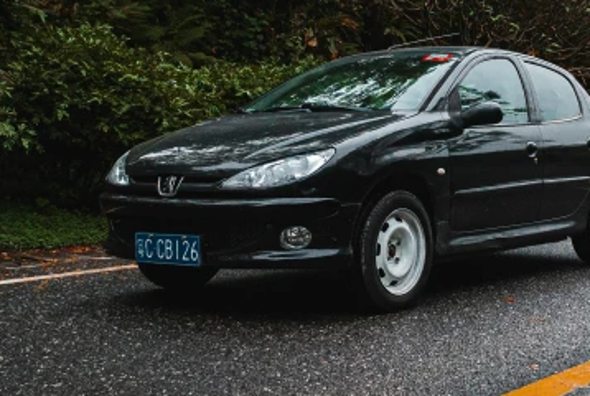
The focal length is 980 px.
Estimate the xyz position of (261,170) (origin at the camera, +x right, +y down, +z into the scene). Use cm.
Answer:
(-17, -14, 505)

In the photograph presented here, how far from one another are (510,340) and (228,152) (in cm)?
176

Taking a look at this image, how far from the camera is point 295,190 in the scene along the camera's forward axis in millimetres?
5005

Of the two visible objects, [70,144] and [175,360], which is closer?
[175,360]

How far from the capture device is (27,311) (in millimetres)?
5561

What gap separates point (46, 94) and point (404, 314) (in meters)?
4.31

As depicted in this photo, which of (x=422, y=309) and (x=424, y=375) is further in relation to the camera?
(x=422, y=309)

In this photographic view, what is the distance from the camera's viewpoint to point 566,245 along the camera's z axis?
8.49 metres

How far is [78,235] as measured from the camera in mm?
8463

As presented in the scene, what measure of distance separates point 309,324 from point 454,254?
113 centimetres

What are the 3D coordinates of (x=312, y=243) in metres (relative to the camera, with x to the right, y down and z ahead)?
(0.09, 0.23, 5.05)

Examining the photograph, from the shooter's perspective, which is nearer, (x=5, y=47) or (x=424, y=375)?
(x=424, y=375)

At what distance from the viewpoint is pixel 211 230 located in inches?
200

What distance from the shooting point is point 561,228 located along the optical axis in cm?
675

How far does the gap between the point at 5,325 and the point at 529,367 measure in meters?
2.63

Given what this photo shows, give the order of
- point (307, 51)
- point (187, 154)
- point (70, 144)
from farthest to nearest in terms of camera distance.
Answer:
point (307, 51) > point (70, 144) > point (187, 154)

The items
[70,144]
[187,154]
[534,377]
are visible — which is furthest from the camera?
[70,144]

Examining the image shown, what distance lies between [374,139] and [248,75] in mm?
4962

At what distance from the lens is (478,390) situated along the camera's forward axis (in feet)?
12.6

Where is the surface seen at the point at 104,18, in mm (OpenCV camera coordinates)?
(-2254, -2144, 11916)

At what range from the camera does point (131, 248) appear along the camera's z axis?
546 centimetres

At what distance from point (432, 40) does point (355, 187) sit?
9.82m

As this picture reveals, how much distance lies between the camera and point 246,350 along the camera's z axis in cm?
456
